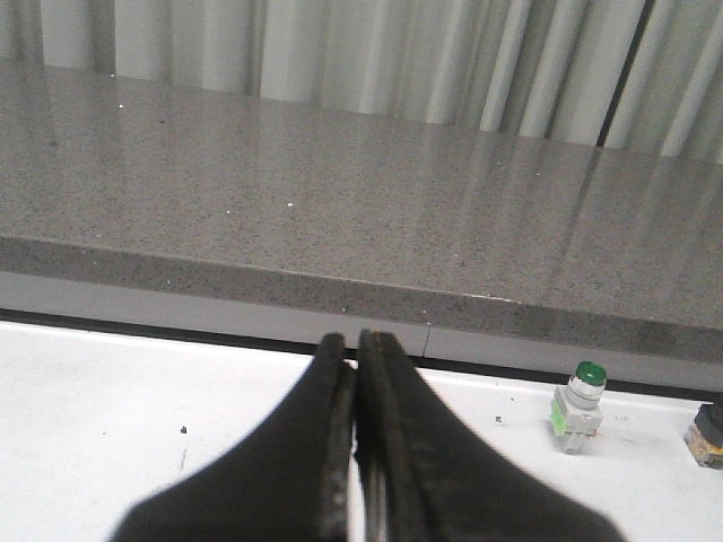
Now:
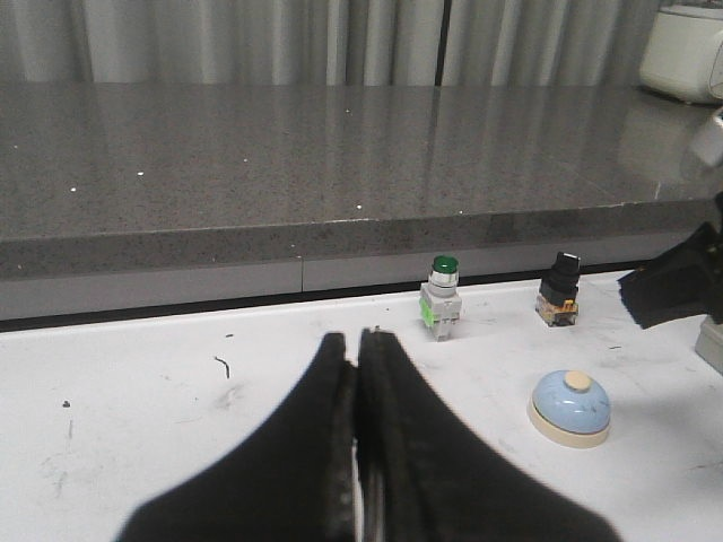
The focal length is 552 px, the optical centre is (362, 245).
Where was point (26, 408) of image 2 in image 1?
[148, 425]
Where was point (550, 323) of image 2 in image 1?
[701, 462]
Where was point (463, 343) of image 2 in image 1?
[594, 463]
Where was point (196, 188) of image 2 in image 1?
[338, 229]
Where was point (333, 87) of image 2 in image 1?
[486, 133]
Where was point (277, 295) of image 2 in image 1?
hidden
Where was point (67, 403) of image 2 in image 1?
[184, 429]
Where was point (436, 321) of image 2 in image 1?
[568, 432]
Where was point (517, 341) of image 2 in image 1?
[659, 476]
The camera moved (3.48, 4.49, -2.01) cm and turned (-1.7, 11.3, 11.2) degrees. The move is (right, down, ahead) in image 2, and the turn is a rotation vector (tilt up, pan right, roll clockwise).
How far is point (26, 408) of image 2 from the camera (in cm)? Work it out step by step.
Match in image 1: (148, 425)
Lens distortion: small
Without the rotation = (148, 425) rotated by (1.7, -11.3, -11.2) degrees = (58, 476)
Disparity in y = 476 - 408 = 68 px
Pixels from centre = 476 - 245 = 231 px
Depth = (focal length * move down - pixels from centre * move ahead) / disparity = (552 * 4.49 - 231 * (-2.01)) / 68 = (2478.48 - (-464.31)) / 68 = 2942.79 / 68 = 43.3 cm
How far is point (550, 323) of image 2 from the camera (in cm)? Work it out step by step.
Match in image 1: (701, 462)
Lens distortion: small
Without the rotation = (701, 462) rotated by (1.7, -11.3, -11.2) degrees = (593, 371)
Disparity in y = 371 - 323 = 48 px
Pixels from centre = 371 - 245 = 126 px
Depth = (focal length * move down - pixels from centre * move ahead) / disparity = (552 * 4.49 - 126 * (-2.01)) / 48 = (2478.48 - (-253.26)) / 48 = 2731.74 / 48 = 56.9 cm
